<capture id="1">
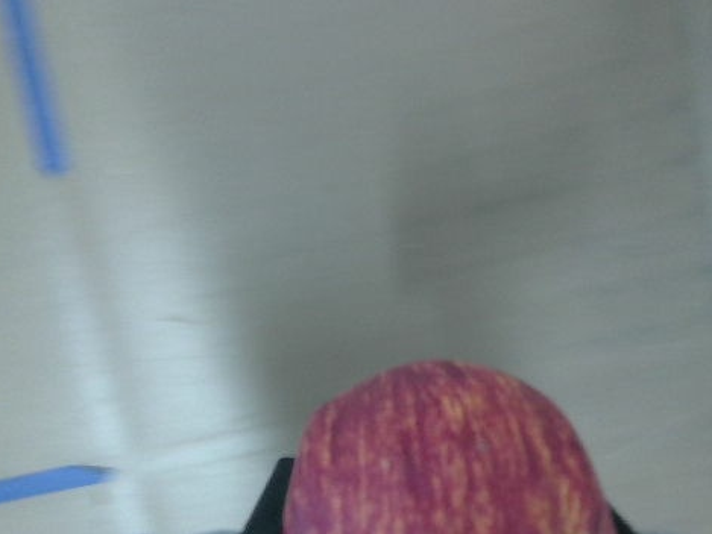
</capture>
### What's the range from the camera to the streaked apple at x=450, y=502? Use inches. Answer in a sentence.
The range from the camera to the streaked apple at x=450, y=502 is 4.2 inches.

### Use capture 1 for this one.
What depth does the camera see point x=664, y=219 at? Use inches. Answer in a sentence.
Seen from the camera, point x=664, y=219 lies at a depth of 10.2 inches.

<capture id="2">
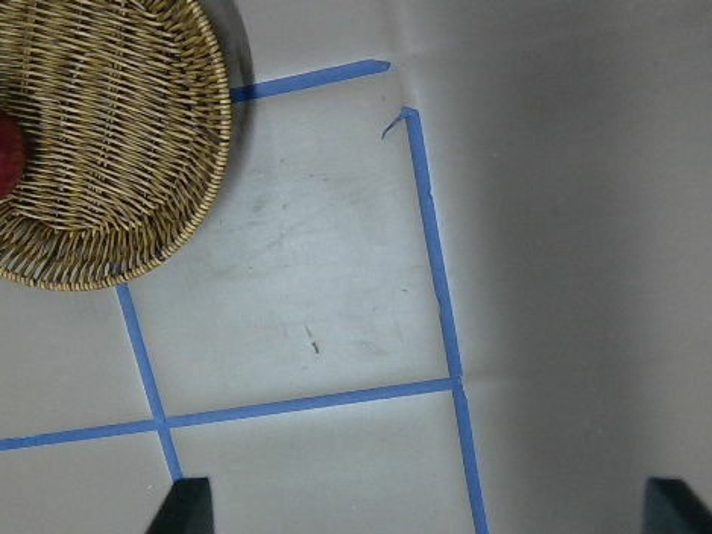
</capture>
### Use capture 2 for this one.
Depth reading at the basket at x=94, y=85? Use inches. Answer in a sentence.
Seen from the camera, the basket at x=94, y=85 lies at a depth of 19.1 inches.

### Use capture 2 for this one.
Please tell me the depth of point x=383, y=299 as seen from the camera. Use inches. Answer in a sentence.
In camera coordinates, point x=383, y=299 has a depth of 20.3 inches.

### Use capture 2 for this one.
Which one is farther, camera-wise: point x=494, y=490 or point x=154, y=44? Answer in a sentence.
Looking at point x=494, y=490 and point x=154, y=44, the one further back is point x=494, y=490.

